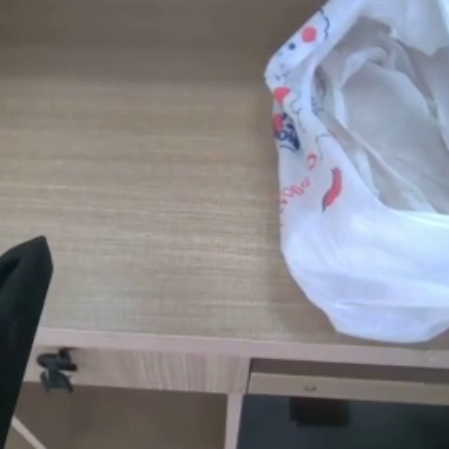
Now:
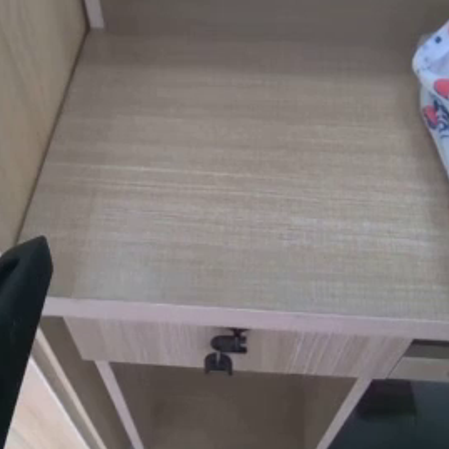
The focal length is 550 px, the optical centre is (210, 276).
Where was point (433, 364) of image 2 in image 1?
[287, 380]
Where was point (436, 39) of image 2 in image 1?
[290, 45]
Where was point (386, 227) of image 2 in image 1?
[217, 241]
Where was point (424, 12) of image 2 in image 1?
[303, 17]
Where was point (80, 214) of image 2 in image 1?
out of view
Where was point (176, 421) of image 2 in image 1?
[97, 430]
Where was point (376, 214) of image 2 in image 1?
[209, 227]
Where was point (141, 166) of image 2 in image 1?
out of view
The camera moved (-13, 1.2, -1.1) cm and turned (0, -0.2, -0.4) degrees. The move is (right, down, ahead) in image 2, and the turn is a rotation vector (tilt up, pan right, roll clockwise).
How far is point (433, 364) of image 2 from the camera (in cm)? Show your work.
Same point in image 1: (287, 380)
Lens distortion: small
Corrected for the turn = (287, 380) rotated by (0, 0.2, 0.4) degrees = (288, 381)
Parallax in x = 288 - 433 = -145 px
Pixels from centre = 288 - 210 = 78 px
Depth = (focal length * move right - pixels from centre * move ahead) / parallax = (550 * (-13) - 78 * (-1.1)) / (-145) = (-7150 - (-85.8)) / (-145) = -7064.2 / (-145) = 48.7 cm
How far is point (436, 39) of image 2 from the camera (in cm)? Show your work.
Same point in image 1: (290, 45)
Lens distortion: small
Corrected for the turn = (290, 45) rotated by (0, 0.2, 0.4) degrees = (294, 45)
Parallax in x = 294 - 436 = -142 px
Pixels from centre = 294 - 210 = 84 px
Depth = (focal length * move right - pixels from centre * move ahead) / parallax = (550 * (-13) - 84 * (-1.1)) / (-142) = (-7150 - (-92.4)) / (-142) = -7057.6 / (-142) = 49.7 cm
